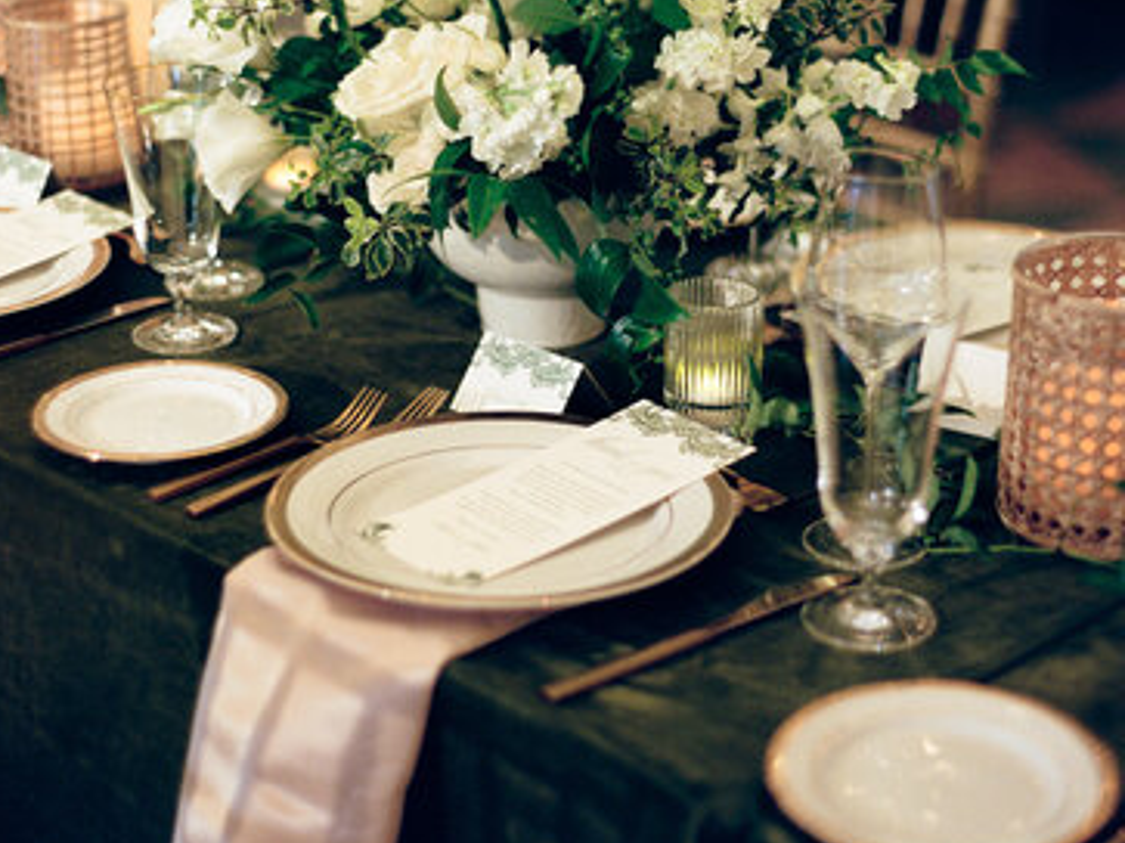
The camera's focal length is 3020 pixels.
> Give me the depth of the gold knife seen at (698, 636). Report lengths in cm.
167 centimetres.
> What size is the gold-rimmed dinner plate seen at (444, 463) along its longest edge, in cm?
27 centimetres.
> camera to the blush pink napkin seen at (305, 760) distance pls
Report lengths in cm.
169 centimetres.
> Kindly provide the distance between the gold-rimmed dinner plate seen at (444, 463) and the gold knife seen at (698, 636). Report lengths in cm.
26 centimetres.
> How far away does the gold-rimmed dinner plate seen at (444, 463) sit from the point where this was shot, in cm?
187 centimetres.
